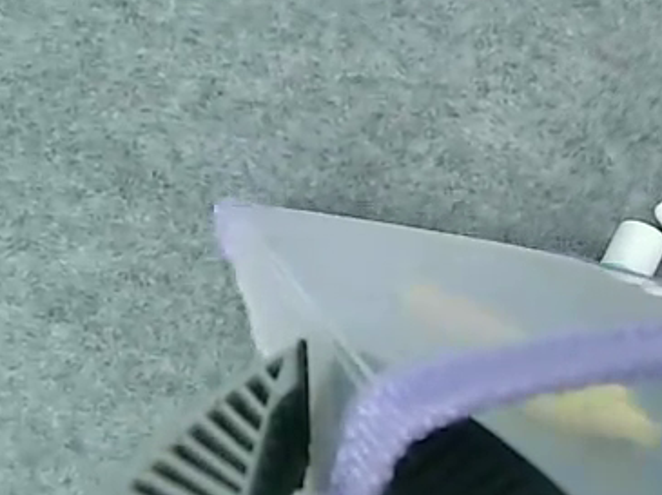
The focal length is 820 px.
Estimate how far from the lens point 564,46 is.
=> approximately 0.348 m
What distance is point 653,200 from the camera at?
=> approximately 0.332 m
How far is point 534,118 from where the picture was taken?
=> approximately 0.338 m
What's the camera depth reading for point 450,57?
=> approximately 0.343 m
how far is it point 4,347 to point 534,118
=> approximately 0.223 m
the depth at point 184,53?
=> approximately 0.336 m
